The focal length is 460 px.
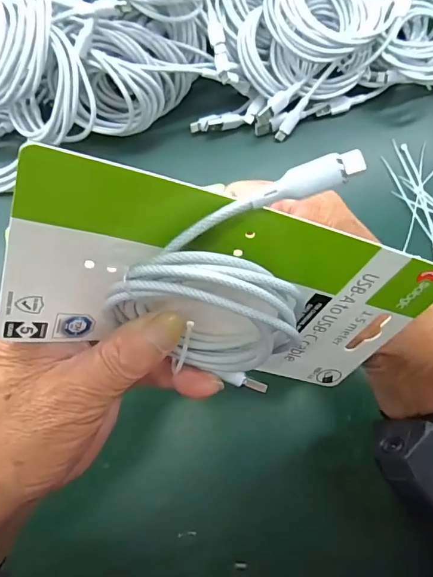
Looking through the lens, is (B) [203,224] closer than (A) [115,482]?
Yes

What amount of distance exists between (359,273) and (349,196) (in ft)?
0.737

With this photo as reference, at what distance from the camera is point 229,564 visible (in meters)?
0.326

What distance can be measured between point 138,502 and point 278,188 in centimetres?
27.3

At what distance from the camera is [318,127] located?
413mm

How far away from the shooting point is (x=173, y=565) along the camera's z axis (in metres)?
0.325

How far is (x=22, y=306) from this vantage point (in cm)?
19.0

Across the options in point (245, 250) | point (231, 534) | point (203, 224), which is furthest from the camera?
point (231, 534)

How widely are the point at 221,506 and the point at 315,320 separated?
194 mm

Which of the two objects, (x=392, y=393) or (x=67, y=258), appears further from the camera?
(x=392, y=393)

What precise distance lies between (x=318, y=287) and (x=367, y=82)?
10.96 inches

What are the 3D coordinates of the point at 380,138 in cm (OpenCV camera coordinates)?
(14.7, -13.4, 41.3)

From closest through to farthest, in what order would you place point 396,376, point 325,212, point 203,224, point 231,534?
point 203,224 → point 325,212 → point 396,376 → point 231,534

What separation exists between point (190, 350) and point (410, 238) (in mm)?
253

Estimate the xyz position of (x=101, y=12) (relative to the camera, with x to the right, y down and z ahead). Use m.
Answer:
(-0.080, -0.192, 0.314)

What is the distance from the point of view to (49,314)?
0.198 meters

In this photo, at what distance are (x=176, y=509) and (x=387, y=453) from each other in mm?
173

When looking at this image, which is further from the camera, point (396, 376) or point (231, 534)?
point (231, 534)

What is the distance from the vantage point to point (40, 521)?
0.317 metres

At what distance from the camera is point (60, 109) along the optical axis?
0.346 m

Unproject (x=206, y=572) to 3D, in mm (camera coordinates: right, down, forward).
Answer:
(-7, 196, 324)

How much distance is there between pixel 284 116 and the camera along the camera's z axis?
398 millimetres

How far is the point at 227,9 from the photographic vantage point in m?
0.379
